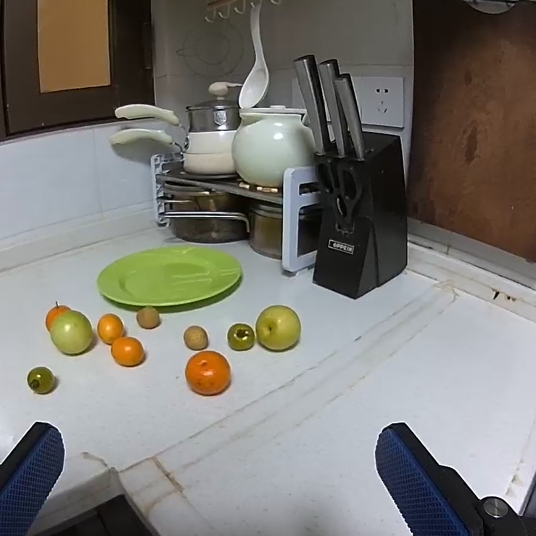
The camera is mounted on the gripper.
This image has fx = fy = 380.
> With a barrier placed midway between the knife block seen at (363, 256) and the orange seen at (209, 372), which side of it in the image, left or right, would the arm reach to grab the knife block seen at (363, 256)?
Right
> If the image is covered over from the top downward, is the knife block seen at (363, 256) hidden before the orange seen at (209, 372)?
Yes
> If the photo were flipped upside down, which of the orange seen at (209, 372) or the knife block seen at (363, 256) would end up nearer the top edge?
The orange
> To find the orange seen at (209, 372) in the image after spotting the knife block seen at (363, 256), should I look left or right?
Left
